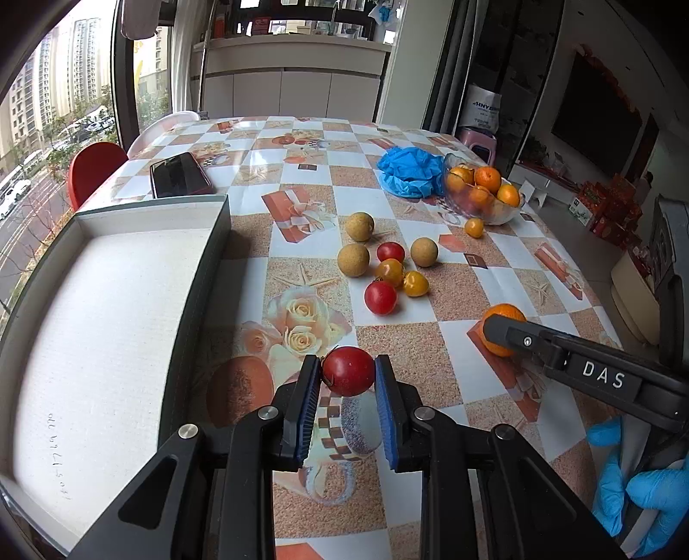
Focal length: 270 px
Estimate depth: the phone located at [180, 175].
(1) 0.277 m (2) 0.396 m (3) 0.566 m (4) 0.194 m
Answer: 1
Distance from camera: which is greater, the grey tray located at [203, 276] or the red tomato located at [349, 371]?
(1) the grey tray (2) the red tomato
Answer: 1
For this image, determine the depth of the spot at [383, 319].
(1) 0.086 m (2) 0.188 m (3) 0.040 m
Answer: 2
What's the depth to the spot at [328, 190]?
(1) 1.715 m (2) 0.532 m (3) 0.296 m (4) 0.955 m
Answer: 3
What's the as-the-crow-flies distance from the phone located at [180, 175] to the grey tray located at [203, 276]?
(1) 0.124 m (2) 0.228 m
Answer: 2
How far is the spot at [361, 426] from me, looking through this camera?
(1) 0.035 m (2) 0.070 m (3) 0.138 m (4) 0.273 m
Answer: 3
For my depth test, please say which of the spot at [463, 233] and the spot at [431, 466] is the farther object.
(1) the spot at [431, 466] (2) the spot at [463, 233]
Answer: 2
